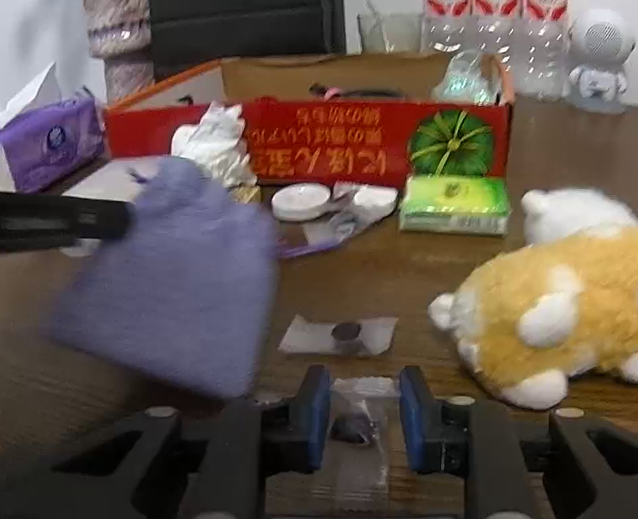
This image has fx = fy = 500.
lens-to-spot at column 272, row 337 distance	23.1 centimeters
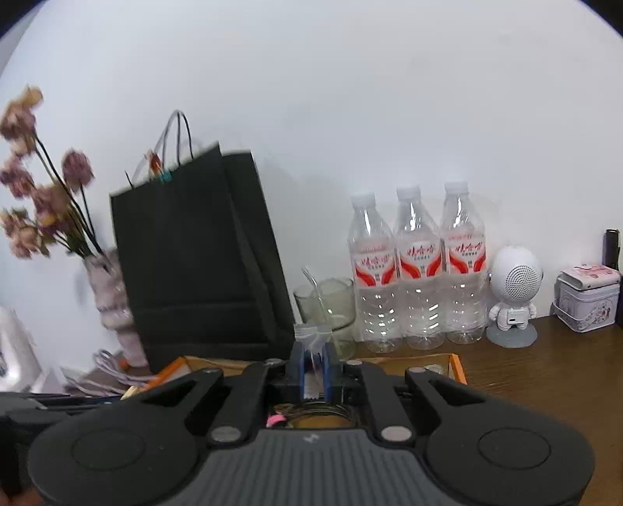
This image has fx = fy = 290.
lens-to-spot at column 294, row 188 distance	41.2 centimeters
